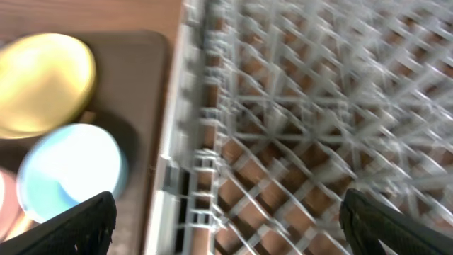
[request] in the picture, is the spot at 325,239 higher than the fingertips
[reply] No.
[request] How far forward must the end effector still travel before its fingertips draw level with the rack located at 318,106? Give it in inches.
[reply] 9.0 in or so.
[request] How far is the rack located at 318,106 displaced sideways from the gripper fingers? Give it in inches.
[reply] I'd say 5.1 in to the right.
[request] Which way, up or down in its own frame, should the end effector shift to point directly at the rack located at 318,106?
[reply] The gripper should go down.
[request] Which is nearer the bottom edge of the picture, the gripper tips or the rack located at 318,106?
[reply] The gripper tips are nearer the bottom of the picture than the rack located at 318,106.
